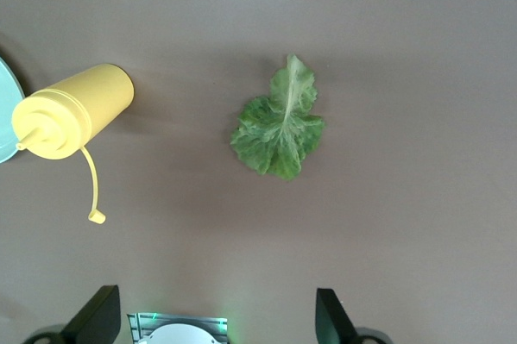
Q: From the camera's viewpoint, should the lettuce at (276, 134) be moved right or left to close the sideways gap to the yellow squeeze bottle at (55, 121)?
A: left
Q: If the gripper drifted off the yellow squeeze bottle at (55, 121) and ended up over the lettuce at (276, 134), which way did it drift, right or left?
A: right
